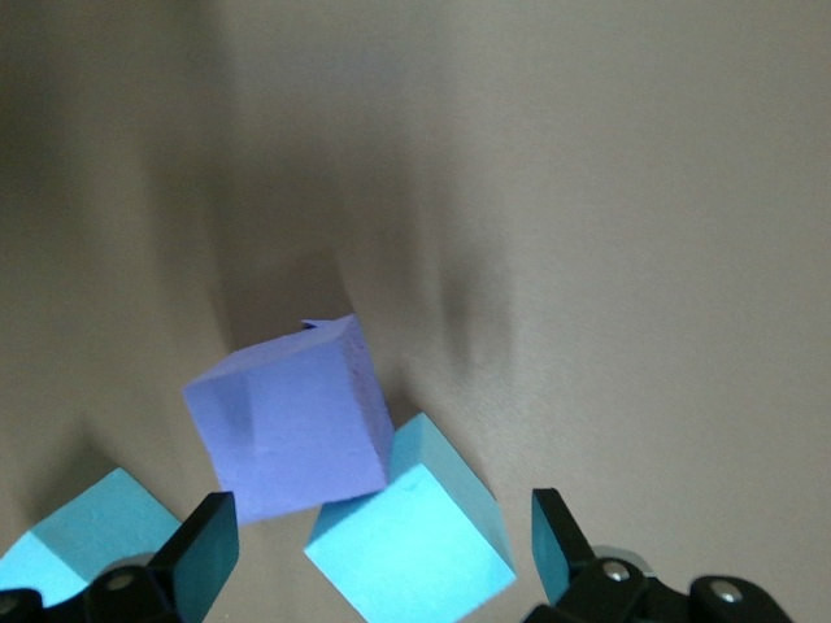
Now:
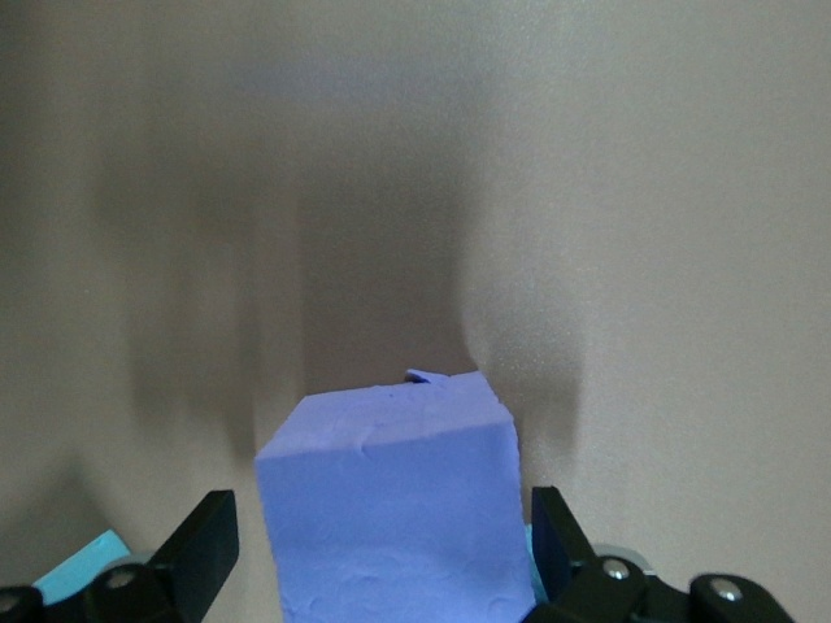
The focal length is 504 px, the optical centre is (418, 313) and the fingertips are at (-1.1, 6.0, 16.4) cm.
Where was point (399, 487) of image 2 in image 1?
[275, 391]
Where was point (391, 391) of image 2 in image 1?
[290, 337]
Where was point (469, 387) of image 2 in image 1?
[337, 324]
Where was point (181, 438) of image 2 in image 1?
[154, 395]
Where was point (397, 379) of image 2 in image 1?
[297, 329]
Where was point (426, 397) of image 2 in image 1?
[308, 336]
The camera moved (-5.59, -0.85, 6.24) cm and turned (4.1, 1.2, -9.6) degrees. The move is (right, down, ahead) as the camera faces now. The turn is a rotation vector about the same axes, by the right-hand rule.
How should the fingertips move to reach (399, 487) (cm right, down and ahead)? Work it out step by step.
In image 1: (275, 391)
Lens distortion: small
Without the rotation = (275, 391) rotated by (-4.1, -1.2, 9.6) degrees = (247, 402)
Disparity in x = 247 - 399 = -152 px
Pixels from centre = 247 - 418 = -171 px
Depth = (focal length * move right - pixels from centre * move ahead) / disparity = (504 * (-5.59) - (-171) * 6.24) / (-152) = (-2817.36 - (-1067.04)) / (-152) = -1750.32 / (-152) = 11.5 cm
Right of the camera = (x - centre x) * depth / focal length = (399 - 418) * 11.5 / 504 = -0.4 cm
Down from the camera = (y - centre y) * depth / focal length = (487 - 313) * 11.5 / 504 = 4.0 cm
Offset = (right, down, depth) - fingertips = (-0.4, 4.0, 11.5) - (-1.1, 6.0, 16.4) = (0.7, -2.0, -4.9) cm
Between the fingers? no
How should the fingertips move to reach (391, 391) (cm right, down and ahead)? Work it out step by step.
In image 1: (290, 337)
Lens distortion: small
Without the rotation = (290, 337) rotated by (-4.1, -1.2, 9.6) degrees = (273, 351)
Disparity in x = 273 - 391 = -118 px
Pixels from centre = 273 - 418 = -145 px
Depth = (focal length * move right - pixels from centre * move ahead) / disparity = (504 * (-5.59) - (-145) * 6.24) / (-118) = (-2817.36 - (-904.8)) / (-118) = -1912.56 / (-118) = 16.2 cm
Right of the camera = (x - centre x) * depth / focal length = (391 - 418) * 16.2 / 504 = -0.9 cm
Down from the camera = (y - centre y) * depth / focal length = (391 - 313) * 16.2 / 504 = 2.5 cm
Offset = (right, down, depth) - fingertips = (-0.9, 2.5, 16.2) - (-1.1, 6.0, 16.4) = (0.2, -3.5, -0.2) cm
Between the fingers? no
